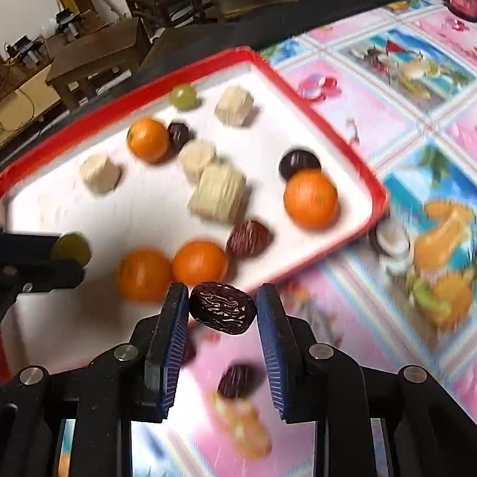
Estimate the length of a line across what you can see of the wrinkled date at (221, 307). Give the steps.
Real size: about 1.9 cm
Opposite edges: (212, 329), (231, 285)
Size in pixels = sqrt((231 - 212)^2 + (329 - 285)^2) = 48 px
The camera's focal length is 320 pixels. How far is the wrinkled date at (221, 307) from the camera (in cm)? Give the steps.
Depth = focal length * real size / size in pixels = 320 * 1.9 / 48 = 12.7 cm
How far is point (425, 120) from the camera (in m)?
0.238
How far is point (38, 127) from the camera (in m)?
1.557
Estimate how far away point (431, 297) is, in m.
0.171
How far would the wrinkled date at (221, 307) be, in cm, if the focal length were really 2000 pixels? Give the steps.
Depth = focal length * real size / size in pixels = 2000 * 1.9 / 48 = 79.2 cm
